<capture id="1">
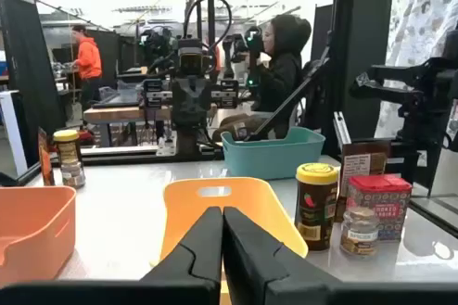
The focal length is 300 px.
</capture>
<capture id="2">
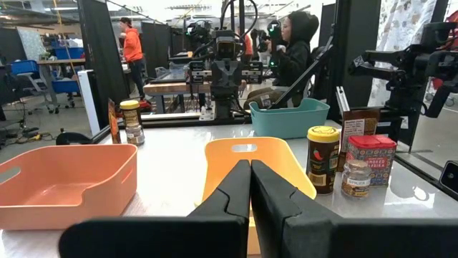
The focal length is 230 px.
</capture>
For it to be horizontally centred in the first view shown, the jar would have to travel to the left.
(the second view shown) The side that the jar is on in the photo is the right.
